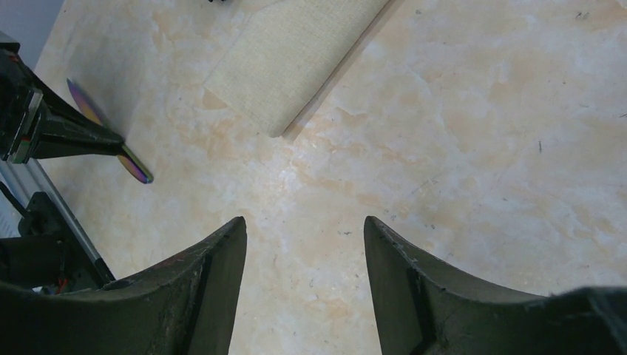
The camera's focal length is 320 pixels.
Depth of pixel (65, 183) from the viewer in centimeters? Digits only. 42.2
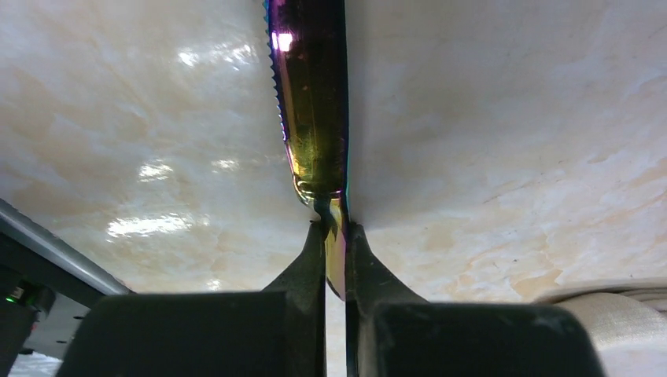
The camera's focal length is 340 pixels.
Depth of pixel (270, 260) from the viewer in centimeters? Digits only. 17.1
